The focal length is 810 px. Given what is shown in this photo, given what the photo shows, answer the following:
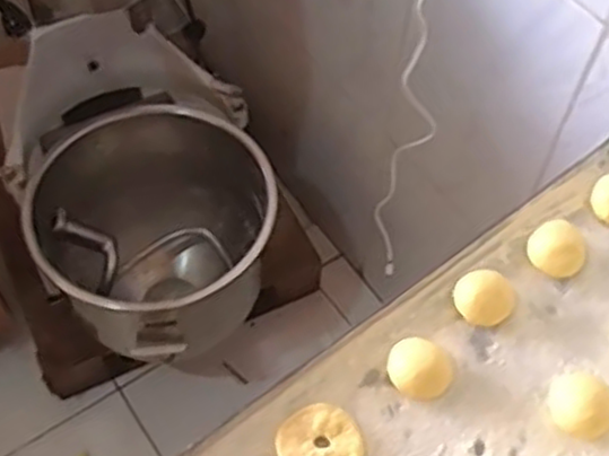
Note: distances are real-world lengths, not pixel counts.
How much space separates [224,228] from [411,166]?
1.229ft

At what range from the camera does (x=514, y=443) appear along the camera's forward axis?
60.5 centimetres

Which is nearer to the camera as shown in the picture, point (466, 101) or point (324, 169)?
point (466, 101)

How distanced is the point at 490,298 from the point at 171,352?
1.801ft

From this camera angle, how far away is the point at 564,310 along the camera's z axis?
0.66 m

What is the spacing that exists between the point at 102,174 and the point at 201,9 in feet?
1.72

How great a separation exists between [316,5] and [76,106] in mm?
435

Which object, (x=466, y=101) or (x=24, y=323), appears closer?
(x=466, y=101)

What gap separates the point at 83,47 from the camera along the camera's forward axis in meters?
1.25

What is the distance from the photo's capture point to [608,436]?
1.990 ft

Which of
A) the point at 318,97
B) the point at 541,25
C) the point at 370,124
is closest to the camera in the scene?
the point at 541,25

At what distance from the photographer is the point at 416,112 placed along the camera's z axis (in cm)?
86.4

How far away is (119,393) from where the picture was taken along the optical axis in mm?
1369

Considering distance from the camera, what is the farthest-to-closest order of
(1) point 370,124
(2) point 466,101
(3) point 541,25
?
(1) point 370,124 → (2) point 466,101 → (3) point 541,25

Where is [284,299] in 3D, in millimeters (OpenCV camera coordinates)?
(-36, 127, 1444)

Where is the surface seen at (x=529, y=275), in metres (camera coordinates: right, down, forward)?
(0.186, 0.040, 0.681)

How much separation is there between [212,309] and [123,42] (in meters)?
0.44

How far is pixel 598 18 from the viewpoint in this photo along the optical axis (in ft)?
2.42

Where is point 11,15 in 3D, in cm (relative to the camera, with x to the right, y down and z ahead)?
(-38.6, -28.1, 106.1)

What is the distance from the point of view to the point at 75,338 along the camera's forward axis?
4.340 feet

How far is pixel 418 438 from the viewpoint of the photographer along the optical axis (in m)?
0.60

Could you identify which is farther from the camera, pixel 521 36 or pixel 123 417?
pixel 123 417

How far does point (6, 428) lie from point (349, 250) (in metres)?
0.66
